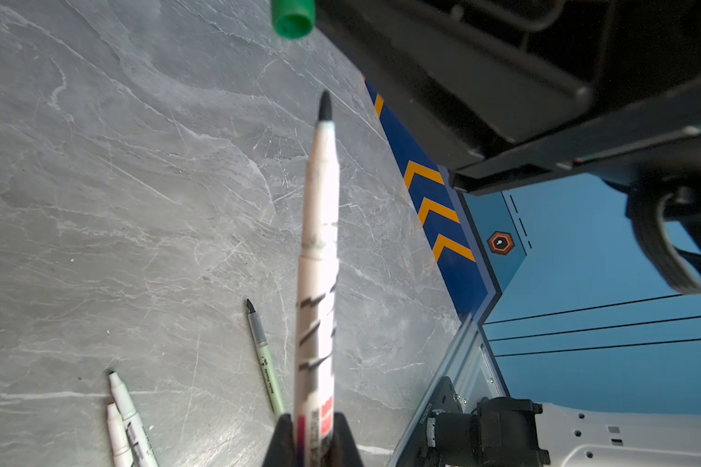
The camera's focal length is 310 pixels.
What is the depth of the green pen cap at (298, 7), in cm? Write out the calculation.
Real size: about 1.0 cm
Edge pixels: (271, 9), (314, 6)
Apparent size = sqrt((314 - 271)^2 + (9 - 6)^2) = 43 px
Distance from the camera = focal length * real size / apparent size = 310 * 1.0 / 43 = 7.2 cm
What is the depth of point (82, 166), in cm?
23.6
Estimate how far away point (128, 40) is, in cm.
29.1
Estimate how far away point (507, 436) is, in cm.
36.6
